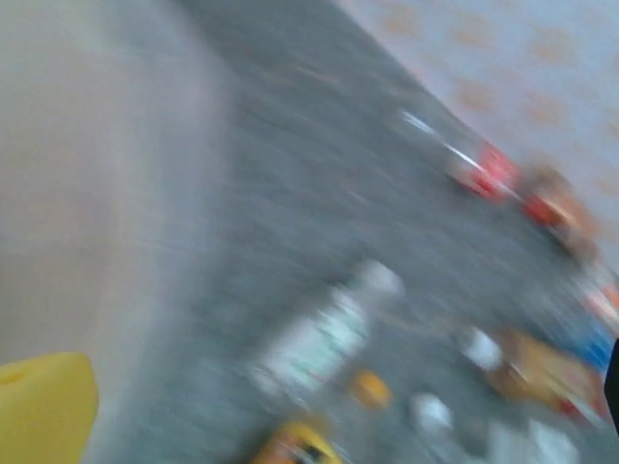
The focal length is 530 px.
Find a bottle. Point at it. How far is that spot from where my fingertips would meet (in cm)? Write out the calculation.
Where the fingertips would meet: at (348, 364), depth ≈ 9.4 cm
Bottle: at (314, 348), depth ≈ 41.5 cm
Forward = object depth − fingertip depth = 41.5 − 9.4 = 32.1 cm
Right of the fingertips ≈ -2.3 cm
Down from the fingertips ≈ 10.7 cm
Distance = √(forward² + right² + down²) = √(32.1² + (-2.3)² + 10.7²) = 33.9 cm
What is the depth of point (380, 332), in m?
0.529
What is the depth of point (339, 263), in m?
0.530
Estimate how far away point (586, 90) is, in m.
0.627
